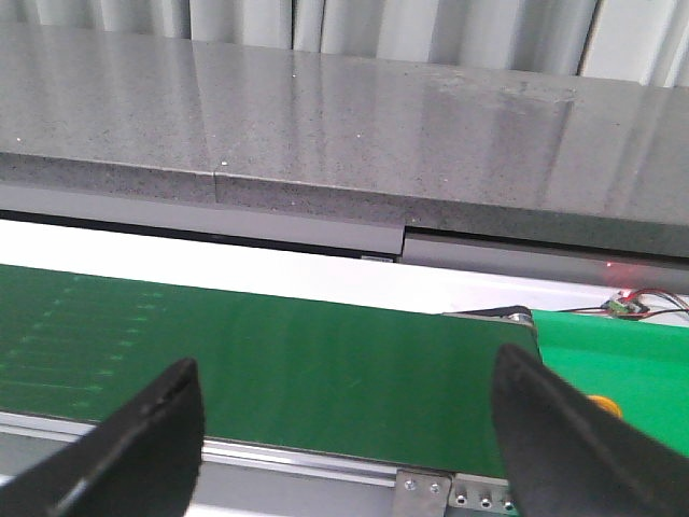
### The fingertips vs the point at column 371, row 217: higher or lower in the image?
lower

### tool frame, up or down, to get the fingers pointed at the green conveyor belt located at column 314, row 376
down

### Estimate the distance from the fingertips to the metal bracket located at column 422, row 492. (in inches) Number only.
10.2

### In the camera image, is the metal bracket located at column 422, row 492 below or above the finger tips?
below

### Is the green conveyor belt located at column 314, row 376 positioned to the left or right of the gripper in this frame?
left

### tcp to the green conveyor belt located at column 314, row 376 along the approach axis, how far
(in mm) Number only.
234

